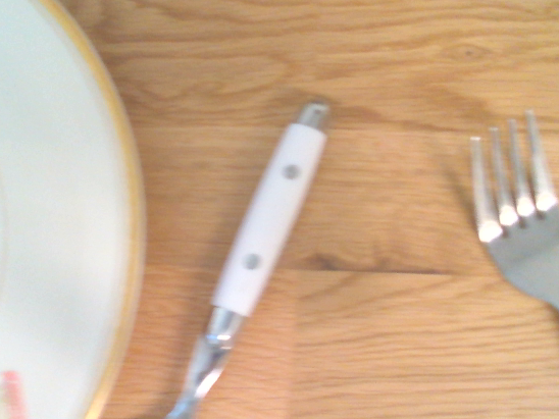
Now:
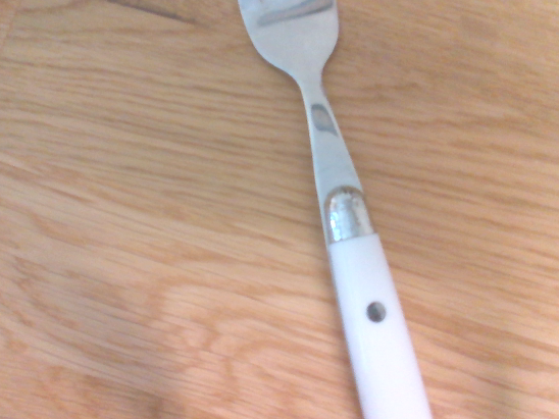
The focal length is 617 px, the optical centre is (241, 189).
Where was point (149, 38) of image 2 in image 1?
[416, 295]
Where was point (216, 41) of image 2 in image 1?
[473, 284]
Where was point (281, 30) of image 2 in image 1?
[530, 266]
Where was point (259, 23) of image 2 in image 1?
[509, 264]
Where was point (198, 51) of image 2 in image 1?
[460, 297]
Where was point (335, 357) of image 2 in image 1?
out of view
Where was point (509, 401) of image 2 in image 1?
out of view
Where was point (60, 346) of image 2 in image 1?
out of view
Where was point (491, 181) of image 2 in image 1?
out of view
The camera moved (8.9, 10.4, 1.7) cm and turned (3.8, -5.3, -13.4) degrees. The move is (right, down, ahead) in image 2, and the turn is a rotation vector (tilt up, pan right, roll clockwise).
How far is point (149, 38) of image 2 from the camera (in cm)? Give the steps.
In image 1: (416, 295)
Lens distortion: small
Without the rotation = (416, 295) rotated by (-3.8, 5.3, 13.4) degrees = (446, 388)
Disparity in y = 388 - 38 = 350 px
Pixels from centre = 388 - 189 = 199 px
Depth = (focal length * move down - pixels from centre * move ahead) / disparity = (617 * 10.4 - 199 * 1.7) / 350 = (6416.8 - 338.3) / 350 = 6078.5 / 350 = 17.4 cm
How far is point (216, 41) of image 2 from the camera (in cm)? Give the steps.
In image 1: (473, 284)
Lens distortion: small
Without the rotation = (473, 284) rotated by (-3.8, 5.3, 13.4) degrees = (509, 392)
Disparity in y = 392 - 41 = 351 px
Pixels from centre = 392 - 189 = 203 px
Depth = (focal length * move down - pixels from centre * move ahead) / disparity = (617 * 10.4 - 203 * 1.7) / 351 = (6416.8 - 345.1) / 351 = 6071.7 / 351 = 17.3 cm
